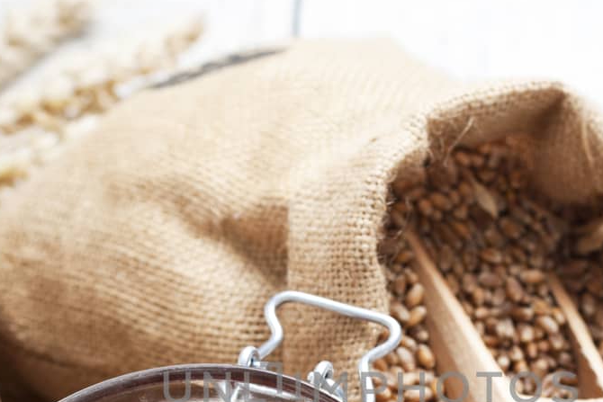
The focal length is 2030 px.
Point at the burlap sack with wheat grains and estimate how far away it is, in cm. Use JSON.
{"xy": [294, 219], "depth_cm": 52.0}
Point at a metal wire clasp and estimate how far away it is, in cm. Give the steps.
Location: (326, 366)
Endpoints: (267, 326), (381, 358)
Apparent size = √((381 − 267)² + (358 − 326)²) = 118 px
Actual size ≈ 2.8 cm
Distance = focal length × actual size / apparent size = 2030 × 2.8 / 118 = 48.2 cm
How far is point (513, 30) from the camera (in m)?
0.707
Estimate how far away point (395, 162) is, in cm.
50.5
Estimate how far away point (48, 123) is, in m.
0.654
